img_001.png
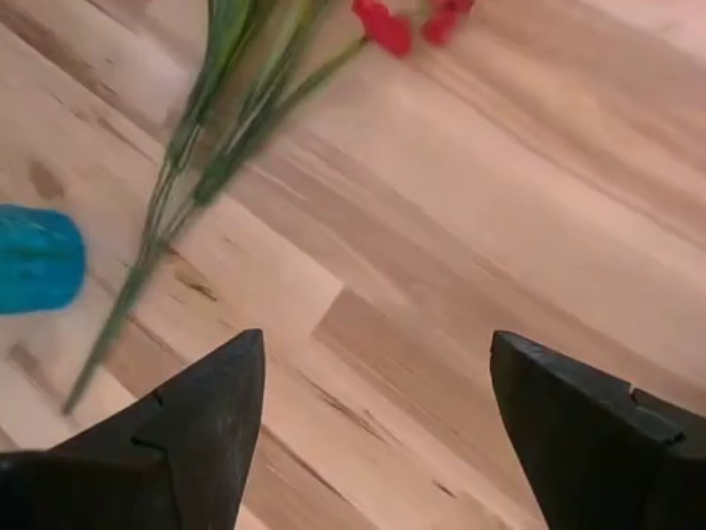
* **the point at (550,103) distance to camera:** 211 mm
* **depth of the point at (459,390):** 223 mm
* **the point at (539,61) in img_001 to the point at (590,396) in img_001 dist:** 184 mm
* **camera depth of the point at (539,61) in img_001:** 212 mm
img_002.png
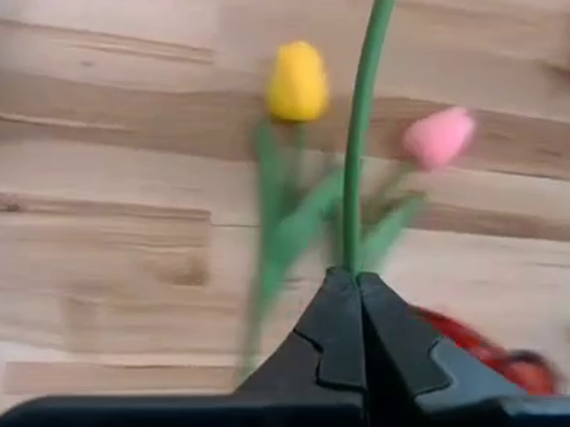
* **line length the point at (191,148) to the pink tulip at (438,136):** 148 mm
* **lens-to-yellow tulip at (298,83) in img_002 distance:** 275 mm
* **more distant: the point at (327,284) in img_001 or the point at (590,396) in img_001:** the point at (327,284) in img_001
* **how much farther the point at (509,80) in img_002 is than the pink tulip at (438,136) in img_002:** 47 mm
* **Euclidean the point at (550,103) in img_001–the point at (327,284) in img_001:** 132 mm
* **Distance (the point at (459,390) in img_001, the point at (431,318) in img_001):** 36 mm
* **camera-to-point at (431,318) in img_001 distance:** 226 mm
